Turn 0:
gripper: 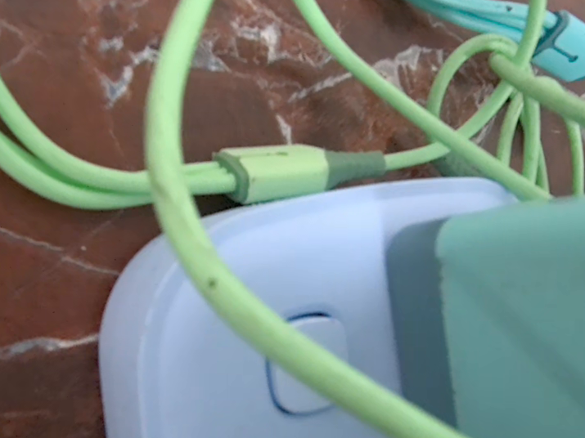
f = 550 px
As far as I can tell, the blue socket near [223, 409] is 0.082 m from the camera.
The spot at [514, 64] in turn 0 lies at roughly 0.157 m from the camera.
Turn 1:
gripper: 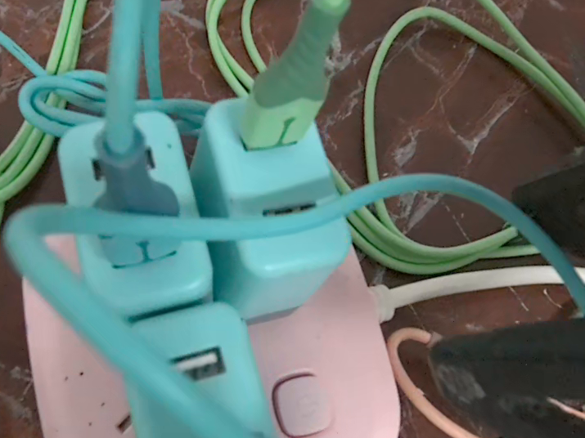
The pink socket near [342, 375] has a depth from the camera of 0.156 m.
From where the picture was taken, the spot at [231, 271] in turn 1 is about 0.119 m away.
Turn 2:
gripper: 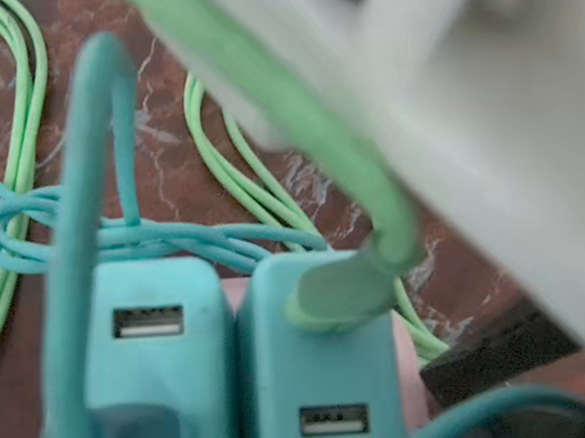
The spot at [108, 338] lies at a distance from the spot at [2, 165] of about 0.115 m.
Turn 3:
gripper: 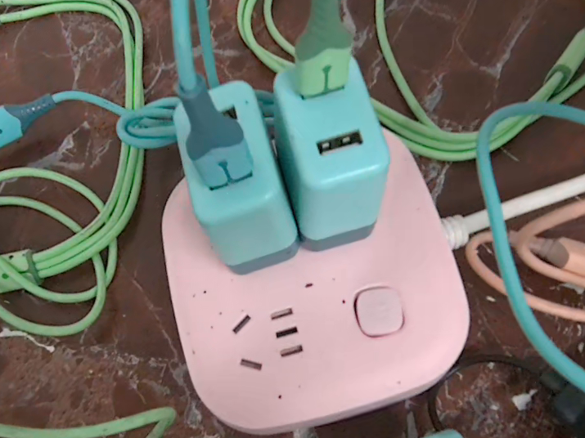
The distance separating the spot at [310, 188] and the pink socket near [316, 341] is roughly 0.053 m.
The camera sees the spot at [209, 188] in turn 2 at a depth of 0.186 m.
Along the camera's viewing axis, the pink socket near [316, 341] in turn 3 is 0.183 m out.
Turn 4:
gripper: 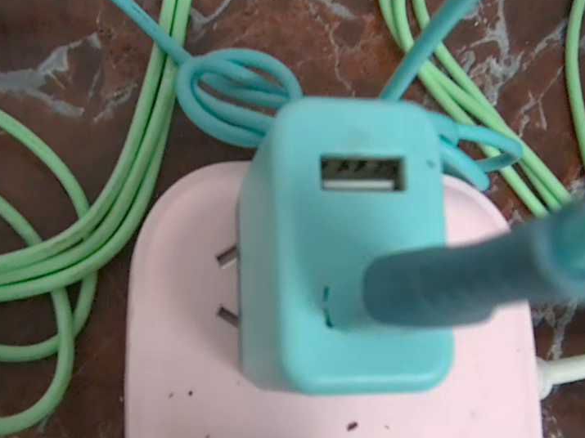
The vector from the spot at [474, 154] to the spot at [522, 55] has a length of 0.041 m.
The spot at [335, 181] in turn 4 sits 0.081 m from the camera.
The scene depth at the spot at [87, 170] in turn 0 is 0.100 m.
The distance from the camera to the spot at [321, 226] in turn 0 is 0.094 m.
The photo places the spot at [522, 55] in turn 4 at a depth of 0.199 m.
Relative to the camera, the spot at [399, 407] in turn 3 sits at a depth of 0.202 m.
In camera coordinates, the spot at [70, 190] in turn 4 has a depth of 0.139 m.
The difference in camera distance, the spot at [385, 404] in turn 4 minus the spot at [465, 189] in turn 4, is -0.020 m.
